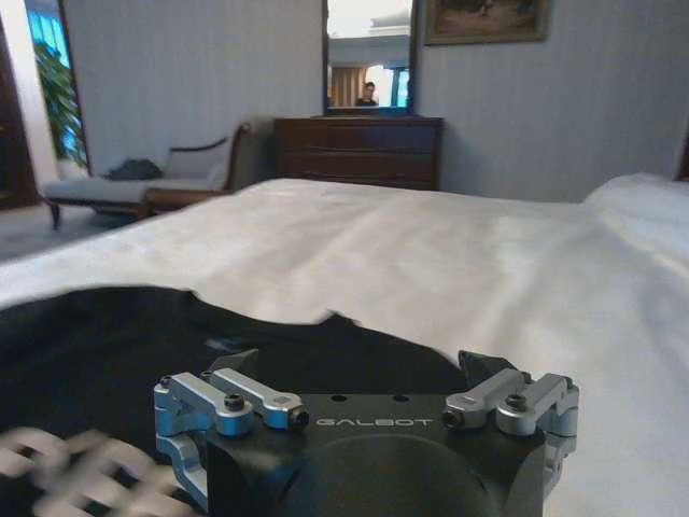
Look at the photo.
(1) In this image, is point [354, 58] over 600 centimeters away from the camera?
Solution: No
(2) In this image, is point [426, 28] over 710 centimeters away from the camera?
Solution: No
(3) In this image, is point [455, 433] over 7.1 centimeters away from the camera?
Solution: Yes
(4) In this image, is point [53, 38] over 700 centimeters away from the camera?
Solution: No
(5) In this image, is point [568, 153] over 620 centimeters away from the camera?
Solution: No
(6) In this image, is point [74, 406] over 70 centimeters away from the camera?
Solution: No
